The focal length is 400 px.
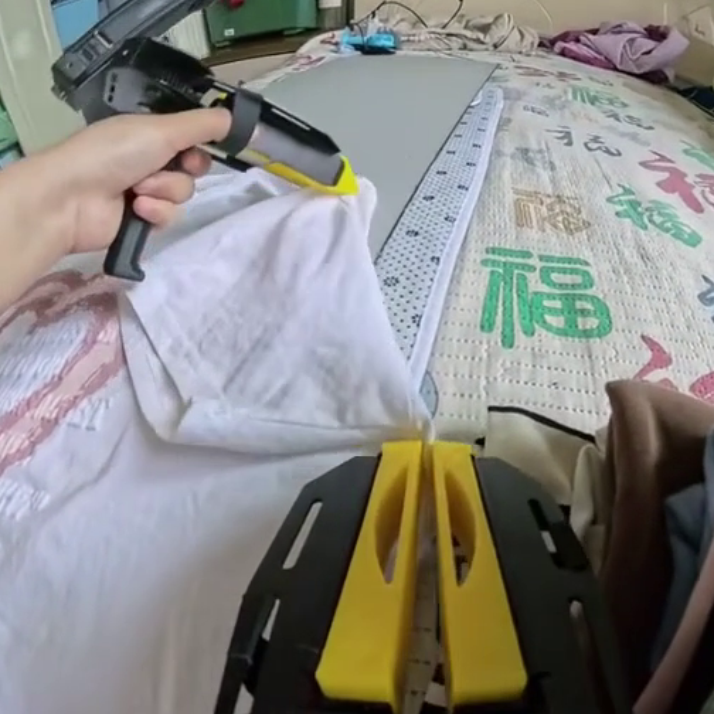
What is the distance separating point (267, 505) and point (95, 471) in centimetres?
11.8

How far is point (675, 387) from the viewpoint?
0.705 feet

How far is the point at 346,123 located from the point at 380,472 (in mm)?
597

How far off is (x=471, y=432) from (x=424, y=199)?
0.257 m

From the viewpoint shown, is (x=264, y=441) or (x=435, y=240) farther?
(x=435, y=240)

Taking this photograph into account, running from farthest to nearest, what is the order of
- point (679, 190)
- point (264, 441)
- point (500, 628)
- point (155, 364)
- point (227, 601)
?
point (679, 190) > point (155, 364) > point (264, 441) > point (227, 601) > point (500, 628)

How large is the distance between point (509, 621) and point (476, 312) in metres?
0.241

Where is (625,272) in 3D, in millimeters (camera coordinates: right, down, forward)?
(222, -84, 294)

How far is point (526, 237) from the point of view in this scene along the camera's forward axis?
1.099 feet

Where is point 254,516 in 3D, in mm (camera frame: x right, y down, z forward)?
(-52, 74, 183)

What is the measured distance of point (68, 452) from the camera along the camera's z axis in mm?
224

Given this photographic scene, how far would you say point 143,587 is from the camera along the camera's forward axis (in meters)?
0.164

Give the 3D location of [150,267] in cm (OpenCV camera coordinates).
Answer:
(-16.7, -7.9, 31.1)

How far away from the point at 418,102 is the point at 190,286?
55.4 cm

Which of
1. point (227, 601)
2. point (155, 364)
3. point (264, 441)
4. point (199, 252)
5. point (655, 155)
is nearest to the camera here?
point (227, 601)

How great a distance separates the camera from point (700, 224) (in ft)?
1.181

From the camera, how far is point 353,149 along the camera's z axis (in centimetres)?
48.1

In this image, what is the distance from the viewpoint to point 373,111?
0.605 meters

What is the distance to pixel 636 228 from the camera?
340 millimetres

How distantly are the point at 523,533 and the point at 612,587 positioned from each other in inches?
3.05

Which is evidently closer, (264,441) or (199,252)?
(264,441)

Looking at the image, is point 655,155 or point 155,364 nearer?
point 155,364

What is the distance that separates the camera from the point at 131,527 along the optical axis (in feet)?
0.611
